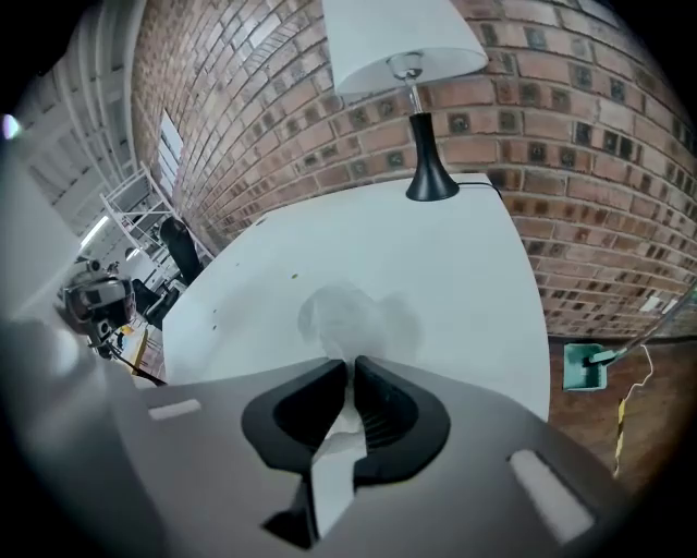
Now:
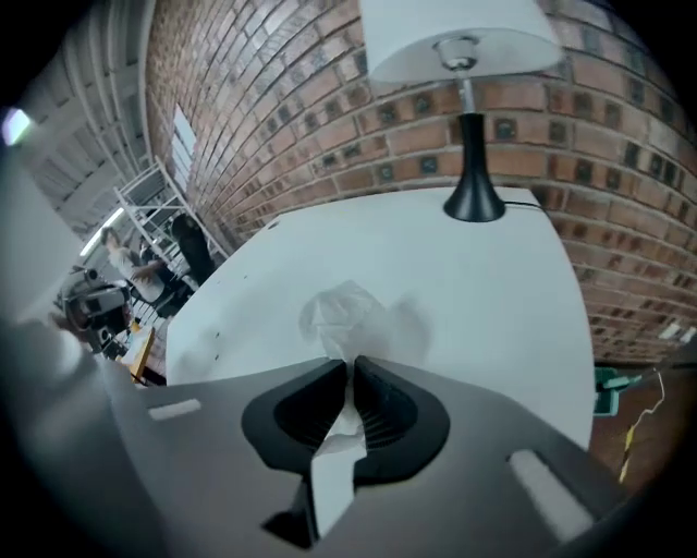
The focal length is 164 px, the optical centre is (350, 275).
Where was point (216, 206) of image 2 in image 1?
[203, 209]
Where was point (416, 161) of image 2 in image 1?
[385, 157]
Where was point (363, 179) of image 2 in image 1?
[340, 175]
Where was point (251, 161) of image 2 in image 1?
[237, 164]
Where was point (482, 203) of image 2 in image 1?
[438, 186]
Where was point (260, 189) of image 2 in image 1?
[247, 189]
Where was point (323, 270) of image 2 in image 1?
[306, 250]
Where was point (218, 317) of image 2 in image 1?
[213, 301]
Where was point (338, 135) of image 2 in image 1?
[316, 138]
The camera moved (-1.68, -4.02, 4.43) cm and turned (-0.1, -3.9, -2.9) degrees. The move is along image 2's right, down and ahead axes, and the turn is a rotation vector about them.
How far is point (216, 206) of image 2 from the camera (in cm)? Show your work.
Same point in image 1: (203, 209)
Lens distortion: too large to triangulate
Estimated depth ≈ 101.1 cm
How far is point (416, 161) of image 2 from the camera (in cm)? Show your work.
Same point in image 1: (385, 157)
Lens distortion: too large to triangulate
Estimated depth ≈ 29.2 cm
